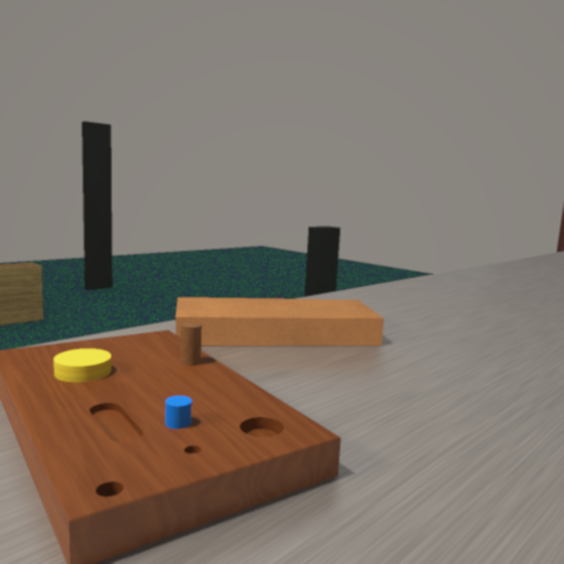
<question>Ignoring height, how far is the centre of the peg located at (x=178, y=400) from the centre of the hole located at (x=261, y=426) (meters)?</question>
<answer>0.038</answer>
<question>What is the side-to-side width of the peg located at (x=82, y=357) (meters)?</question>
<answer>0.030</answer>
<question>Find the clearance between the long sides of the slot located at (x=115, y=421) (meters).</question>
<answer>0.014</answer>
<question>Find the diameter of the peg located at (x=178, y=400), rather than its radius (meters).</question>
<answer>0.012</answer>
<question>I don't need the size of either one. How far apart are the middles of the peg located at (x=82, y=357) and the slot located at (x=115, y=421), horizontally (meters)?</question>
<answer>0.069</answer>
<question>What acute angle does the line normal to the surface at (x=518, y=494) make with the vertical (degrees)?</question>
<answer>0</answer>
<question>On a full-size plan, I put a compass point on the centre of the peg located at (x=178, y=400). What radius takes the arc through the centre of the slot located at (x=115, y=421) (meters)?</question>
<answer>0.029</answer>
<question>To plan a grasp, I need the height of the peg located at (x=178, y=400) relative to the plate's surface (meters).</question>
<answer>0.011</answer>
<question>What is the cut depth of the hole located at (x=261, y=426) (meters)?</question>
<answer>0.006</answer>
